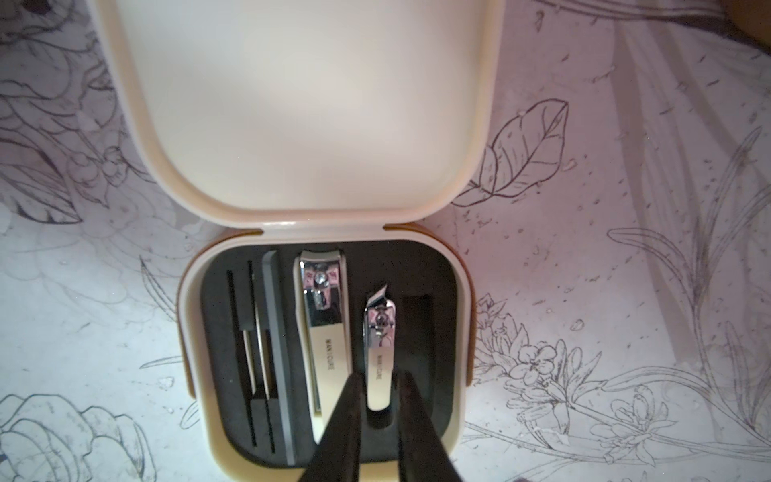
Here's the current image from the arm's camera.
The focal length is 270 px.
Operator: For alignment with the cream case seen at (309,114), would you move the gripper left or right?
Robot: Left
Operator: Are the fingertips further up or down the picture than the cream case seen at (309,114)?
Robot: Down
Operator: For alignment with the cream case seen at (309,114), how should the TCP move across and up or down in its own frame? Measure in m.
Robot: Left 0.022m and up 0.082m
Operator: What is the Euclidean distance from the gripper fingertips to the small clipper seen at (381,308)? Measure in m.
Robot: 0.026m
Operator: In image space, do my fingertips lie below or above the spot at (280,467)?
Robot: Above
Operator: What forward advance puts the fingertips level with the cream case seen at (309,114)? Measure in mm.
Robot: 26mm
